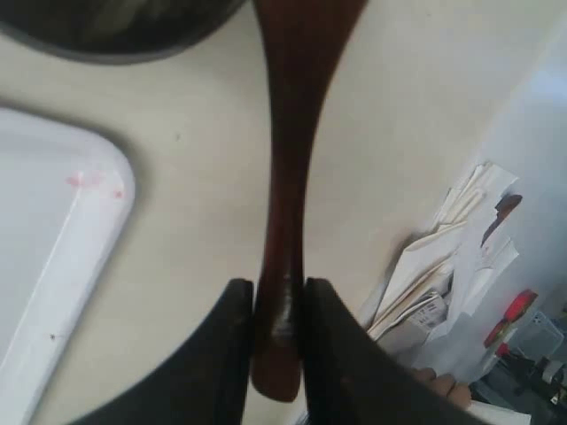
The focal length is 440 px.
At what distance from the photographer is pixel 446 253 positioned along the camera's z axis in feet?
1.58

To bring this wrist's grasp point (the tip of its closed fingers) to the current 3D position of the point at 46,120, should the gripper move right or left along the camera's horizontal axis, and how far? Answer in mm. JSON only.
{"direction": "left", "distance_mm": 78}

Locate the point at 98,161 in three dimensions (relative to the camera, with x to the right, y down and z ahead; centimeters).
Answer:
(-6.9, -1.2, 16.6)

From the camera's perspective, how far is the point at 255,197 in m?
0.25

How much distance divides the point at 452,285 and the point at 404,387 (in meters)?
0.55

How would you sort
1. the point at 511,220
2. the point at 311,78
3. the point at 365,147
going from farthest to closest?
the point at 511,220
the point at 365,147
the point at 311,78

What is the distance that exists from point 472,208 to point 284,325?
1.358 feet

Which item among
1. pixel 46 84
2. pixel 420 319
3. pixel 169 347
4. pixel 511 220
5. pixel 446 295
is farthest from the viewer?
pixel 511 220

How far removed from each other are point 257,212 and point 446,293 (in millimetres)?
428

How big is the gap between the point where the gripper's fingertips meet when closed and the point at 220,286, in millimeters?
156

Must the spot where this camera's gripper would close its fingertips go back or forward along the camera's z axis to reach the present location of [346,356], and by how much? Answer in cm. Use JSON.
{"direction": "back", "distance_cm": 4.1}

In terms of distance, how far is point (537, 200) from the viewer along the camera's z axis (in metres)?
0.70

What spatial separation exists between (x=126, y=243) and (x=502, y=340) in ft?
4.66

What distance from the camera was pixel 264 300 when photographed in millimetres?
105

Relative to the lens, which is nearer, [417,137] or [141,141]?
[141,141]

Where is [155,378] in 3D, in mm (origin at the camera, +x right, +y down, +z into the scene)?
(-20, 30, 71)

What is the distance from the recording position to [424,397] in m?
0.07

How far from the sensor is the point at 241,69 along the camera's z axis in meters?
0.20

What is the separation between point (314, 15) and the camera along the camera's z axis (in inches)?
3.03

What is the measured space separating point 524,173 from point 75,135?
572 millimetres

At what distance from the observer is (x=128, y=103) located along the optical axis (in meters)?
0.17

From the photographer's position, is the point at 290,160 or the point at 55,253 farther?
the point at 55,253

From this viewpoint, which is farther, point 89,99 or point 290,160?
point 89,99

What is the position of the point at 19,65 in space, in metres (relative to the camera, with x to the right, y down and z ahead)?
(-0.083, -0.041, 0.138)

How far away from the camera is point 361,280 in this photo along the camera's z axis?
407 mm

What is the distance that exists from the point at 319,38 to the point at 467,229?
1.508 feet

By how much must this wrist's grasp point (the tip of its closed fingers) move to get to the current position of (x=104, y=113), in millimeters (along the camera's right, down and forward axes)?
(-66, -62, 44)
